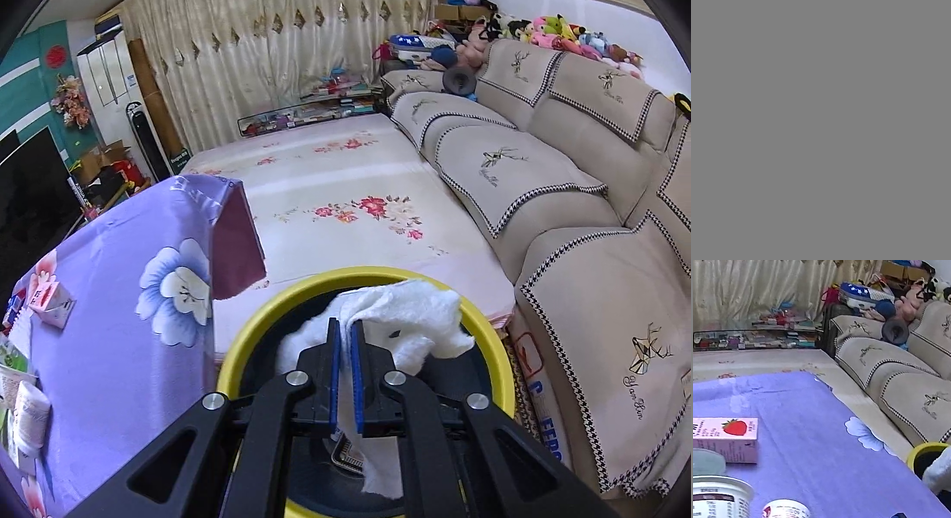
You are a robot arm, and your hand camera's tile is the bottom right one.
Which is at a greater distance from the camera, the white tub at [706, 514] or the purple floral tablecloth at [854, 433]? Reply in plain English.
The purple floral tablecloth is the more distant one.

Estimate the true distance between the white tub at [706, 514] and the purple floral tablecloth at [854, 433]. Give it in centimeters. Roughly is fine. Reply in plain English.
Best guess: 29cm.

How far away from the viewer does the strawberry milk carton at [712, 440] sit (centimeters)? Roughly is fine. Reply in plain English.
Approximately 29cm.

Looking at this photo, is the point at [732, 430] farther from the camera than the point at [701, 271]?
no

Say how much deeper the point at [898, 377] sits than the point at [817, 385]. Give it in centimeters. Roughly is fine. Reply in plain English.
Something like 101cm.

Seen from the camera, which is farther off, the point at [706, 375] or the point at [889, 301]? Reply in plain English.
The point at [889, 301].

